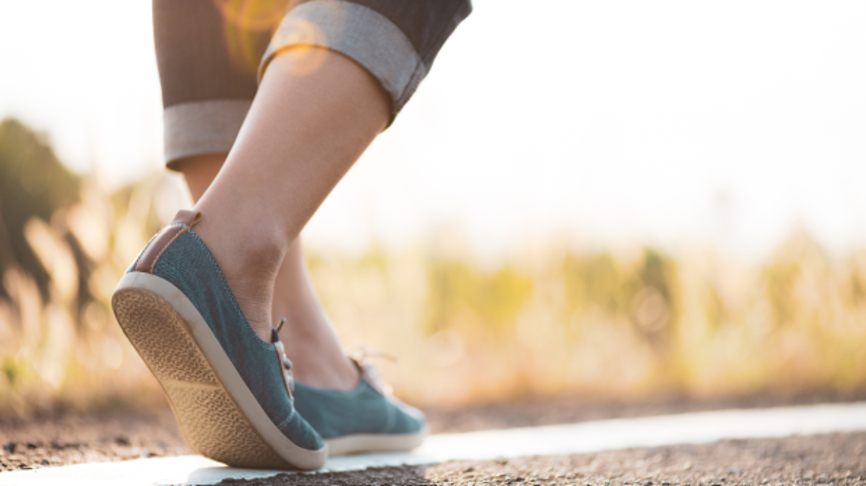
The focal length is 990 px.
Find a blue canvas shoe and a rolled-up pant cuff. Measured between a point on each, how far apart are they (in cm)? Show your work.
Blue canvas shoe: pixel (213, 356), depth ≈ 77.0 cm
Rolled-up pant cuff: pixel (201, 127), depth ≈ 99.3 cm
Gap in the image plane ≈ 21.3 cm
Depth gap = 99.3 - 77.0 = 22.3 cm
Distance = √(gap in the image plane² + depth gap²) = √(21.3² + 22.3²) = 30.8 cm
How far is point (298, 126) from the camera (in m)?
0.809
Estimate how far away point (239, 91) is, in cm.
102.0
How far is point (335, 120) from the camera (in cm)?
81.9
